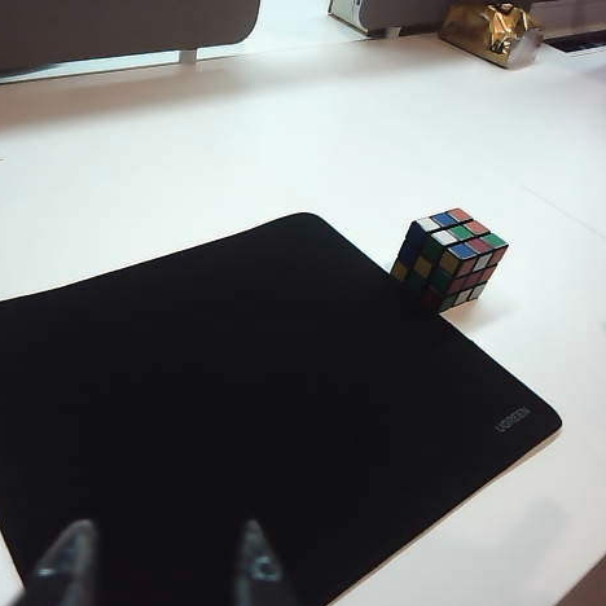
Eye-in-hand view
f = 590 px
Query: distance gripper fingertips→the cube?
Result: 423 mm
